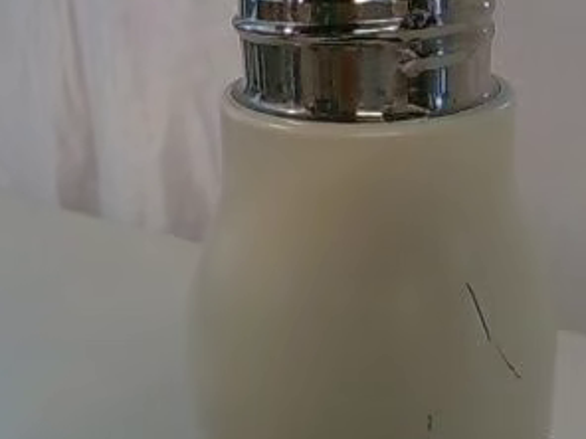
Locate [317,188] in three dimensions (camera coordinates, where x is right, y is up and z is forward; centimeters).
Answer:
(0.4, 0.5, 11.6)

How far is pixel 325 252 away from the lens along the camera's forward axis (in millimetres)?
119

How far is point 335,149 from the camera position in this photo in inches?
4.48

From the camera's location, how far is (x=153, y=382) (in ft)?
1.402

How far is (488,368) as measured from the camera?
0.415 ft

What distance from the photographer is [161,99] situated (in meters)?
0.655

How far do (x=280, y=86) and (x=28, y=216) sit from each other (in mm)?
592

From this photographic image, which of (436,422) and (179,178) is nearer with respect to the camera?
(436,422)

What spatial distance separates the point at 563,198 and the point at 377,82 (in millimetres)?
405

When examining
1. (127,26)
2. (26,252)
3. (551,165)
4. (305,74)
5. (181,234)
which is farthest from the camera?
(181,234)

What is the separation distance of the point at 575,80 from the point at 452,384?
378mm

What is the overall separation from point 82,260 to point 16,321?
8.9 centimetres

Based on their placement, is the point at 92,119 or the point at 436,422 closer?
the point at 436,422

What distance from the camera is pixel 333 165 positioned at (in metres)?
0.114

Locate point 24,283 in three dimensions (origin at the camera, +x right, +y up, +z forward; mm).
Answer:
(-185, -44, 550)

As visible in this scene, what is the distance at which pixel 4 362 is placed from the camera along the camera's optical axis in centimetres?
45.6

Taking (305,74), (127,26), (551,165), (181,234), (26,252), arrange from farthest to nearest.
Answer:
(181,234), (127,26), (26,252), (551,165), (305,74)

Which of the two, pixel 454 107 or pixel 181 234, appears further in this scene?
pixel 181 234

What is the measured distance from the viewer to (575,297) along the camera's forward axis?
1.642 ft

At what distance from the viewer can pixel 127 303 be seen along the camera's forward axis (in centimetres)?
51.7

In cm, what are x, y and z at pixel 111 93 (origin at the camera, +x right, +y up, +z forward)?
(-15.6, 10.9, 68.5)

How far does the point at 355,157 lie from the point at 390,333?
2.8 centimetres
